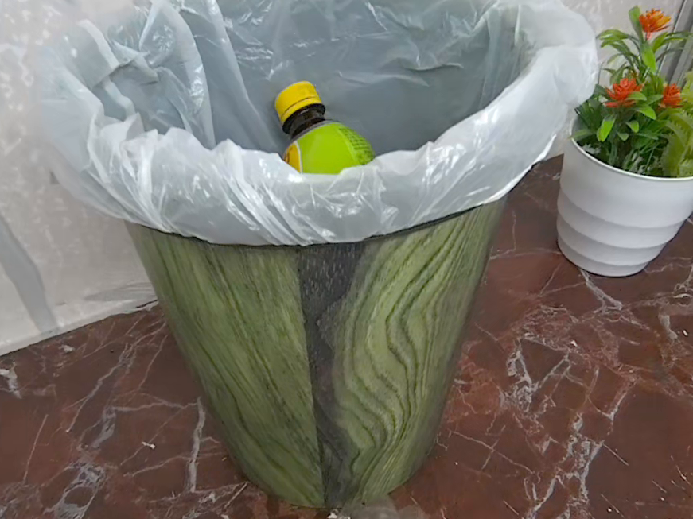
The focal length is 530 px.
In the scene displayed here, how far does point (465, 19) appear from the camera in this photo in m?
0.32

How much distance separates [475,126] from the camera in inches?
7.44

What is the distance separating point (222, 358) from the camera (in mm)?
270

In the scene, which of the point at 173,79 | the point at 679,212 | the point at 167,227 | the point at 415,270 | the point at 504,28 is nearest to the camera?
the point at 167,227

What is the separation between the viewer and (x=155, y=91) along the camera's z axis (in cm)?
31.8

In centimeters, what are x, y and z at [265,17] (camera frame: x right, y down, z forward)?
(-5.2, -13.9, 35.6)

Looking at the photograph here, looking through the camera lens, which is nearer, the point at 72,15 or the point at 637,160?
the point at 72,15

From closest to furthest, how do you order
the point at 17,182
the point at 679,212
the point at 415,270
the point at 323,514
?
the point at 415,270 < the point at 323,514 < the point at 17,182 < the point at 679,212

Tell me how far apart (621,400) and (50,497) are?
0.45 m

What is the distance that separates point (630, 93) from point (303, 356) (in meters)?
0.38

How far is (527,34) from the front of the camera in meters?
0.28

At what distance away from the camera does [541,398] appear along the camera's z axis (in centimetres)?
43.7

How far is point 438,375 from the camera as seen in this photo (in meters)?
0.31

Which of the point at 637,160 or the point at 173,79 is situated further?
the point at 637,160

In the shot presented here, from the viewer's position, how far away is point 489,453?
1.306 ft

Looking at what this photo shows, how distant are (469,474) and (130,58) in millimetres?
336

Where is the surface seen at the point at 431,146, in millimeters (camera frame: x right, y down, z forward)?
(28, -34, 186)

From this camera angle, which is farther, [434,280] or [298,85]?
[298,85]

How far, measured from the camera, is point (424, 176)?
18.3 cm

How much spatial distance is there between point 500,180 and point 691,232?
50.2cm

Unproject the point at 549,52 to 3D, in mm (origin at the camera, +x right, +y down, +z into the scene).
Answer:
(80, -75, 229)

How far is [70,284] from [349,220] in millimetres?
429

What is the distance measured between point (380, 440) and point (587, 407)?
0.690ft
